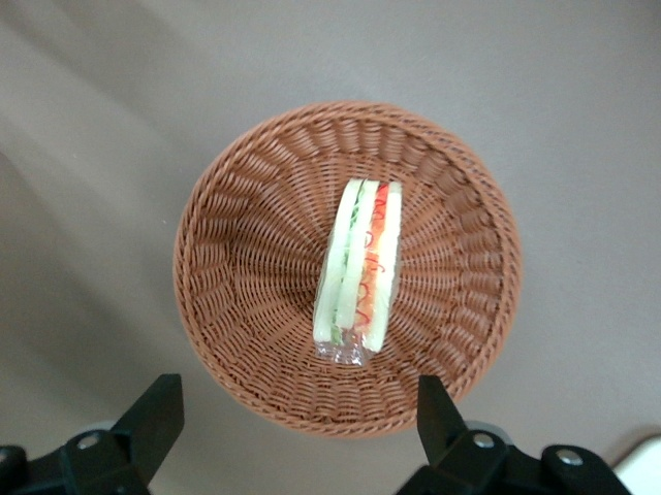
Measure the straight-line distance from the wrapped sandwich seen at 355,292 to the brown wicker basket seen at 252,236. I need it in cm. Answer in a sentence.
The vector from the wrapped sandwich seen at 355,292 to the brown wicker basket seen at 252,236 has a length of 14.0 cm.
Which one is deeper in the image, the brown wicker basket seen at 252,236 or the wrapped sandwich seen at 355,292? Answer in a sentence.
Measured from the camera, the farther of the wrapped sandwich seen at 355,292 and the brown wicker basket seen at 252,236 is the brown wicker basket.
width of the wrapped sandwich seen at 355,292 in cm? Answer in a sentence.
The wrapped sandwich seen at 355,292 has a width of 5.4 cm.
